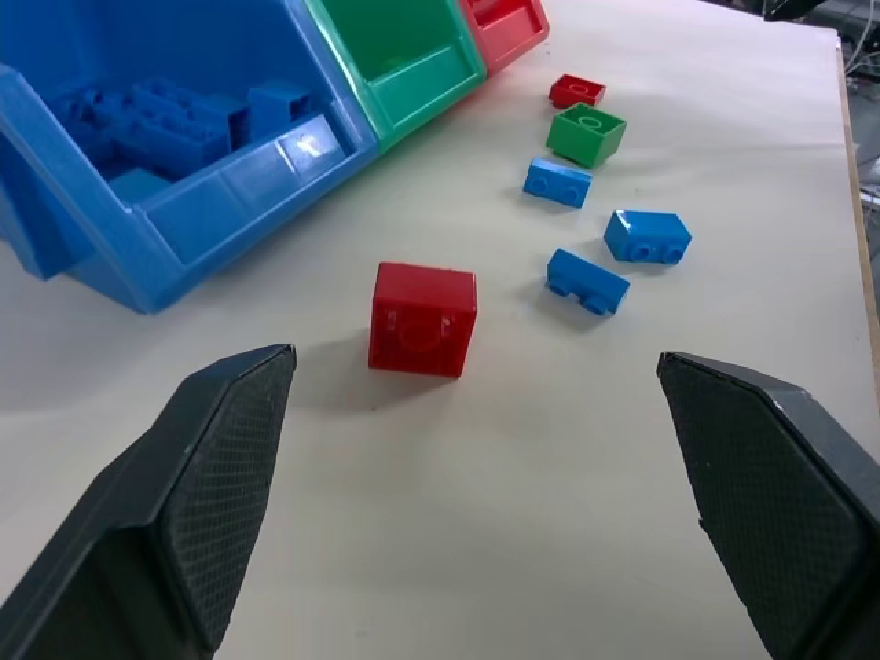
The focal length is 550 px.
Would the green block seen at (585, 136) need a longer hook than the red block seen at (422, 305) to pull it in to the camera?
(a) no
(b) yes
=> b
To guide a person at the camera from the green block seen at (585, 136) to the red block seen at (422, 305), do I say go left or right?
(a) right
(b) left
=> b
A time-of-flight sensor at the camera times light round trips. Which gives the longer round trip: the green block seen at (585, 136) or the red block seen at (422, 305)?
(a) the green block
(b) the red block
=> a
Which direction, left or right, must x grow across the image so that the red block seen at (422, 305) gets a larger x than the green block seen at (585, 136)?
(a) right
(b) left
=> b
